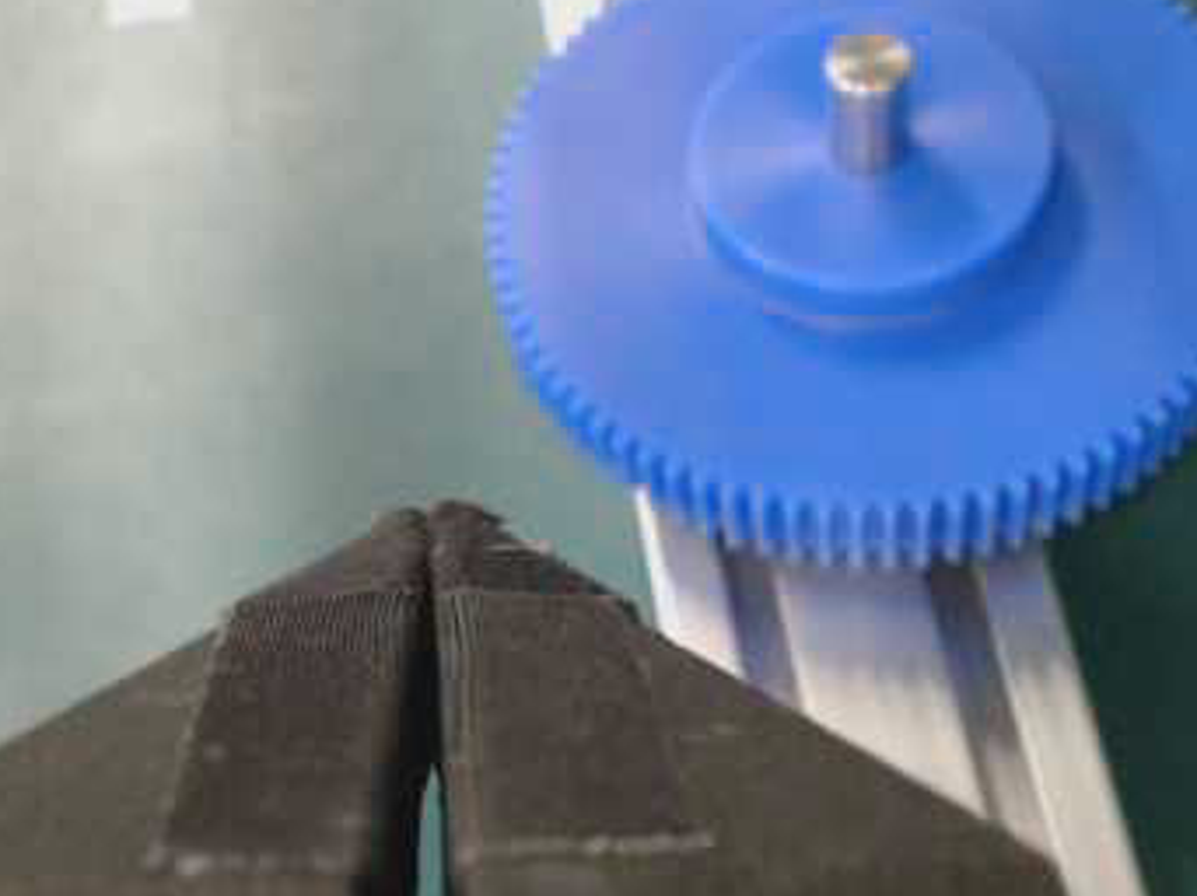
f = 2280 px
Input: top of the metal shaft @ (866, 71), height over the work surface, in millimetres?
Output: 80
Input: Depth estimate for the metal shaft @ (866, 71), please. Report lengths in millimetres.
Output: 321
